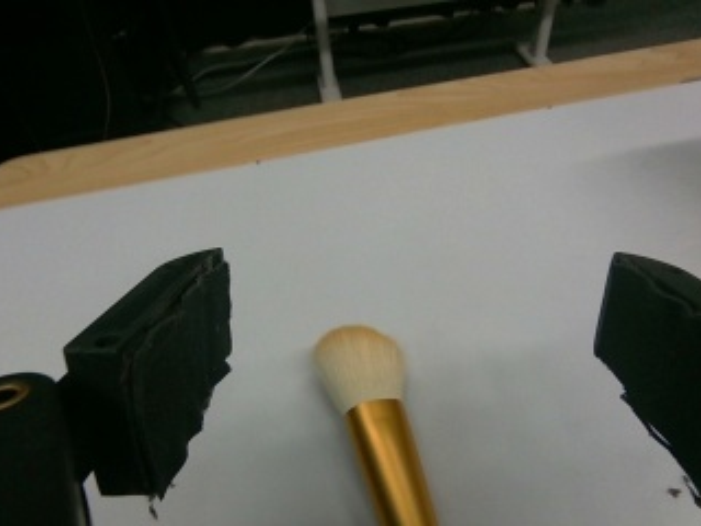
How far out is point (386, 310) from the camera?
21.4 centimetres

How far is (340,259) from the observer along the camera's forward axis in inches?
9.34

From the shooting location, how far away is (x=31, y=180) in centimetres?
34.6

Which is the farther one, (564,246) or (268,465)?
(564,246)

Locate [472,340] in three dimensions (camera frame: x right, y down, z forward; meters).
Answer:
(0.051, 0.033, 0.198)

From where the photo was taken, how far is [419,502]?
5.66 inches

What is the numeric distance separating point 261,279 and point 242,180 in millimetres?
83

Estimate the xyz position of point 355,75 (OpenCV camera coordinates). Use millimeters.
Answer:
(21, -692, 1757)

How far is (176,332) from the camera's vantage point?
0.255 feet

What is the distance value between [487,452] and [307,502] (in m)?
0.07

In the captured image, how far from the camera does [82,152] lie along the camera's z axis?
363mm

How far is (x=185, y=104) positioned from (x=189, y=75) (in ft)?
0.71

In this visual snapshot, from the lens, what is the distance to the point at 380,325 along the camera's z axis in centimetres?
20.8

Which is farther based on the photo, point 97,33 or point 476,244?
point 97,33

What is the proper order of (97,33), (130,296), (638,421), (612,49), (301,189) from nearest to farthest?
(130,296)
(638,421)
(301,189)
(97,33)
(612,49)

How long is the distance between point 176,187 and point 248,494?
0.19 meters

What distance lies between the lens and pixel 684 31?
1.81m

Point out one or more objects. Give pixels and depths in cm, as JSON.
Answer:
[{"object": "brush", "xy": [371, 428], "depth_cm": 15.9}, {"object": "white mat", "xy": [474, 220], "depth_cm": 24.9}]
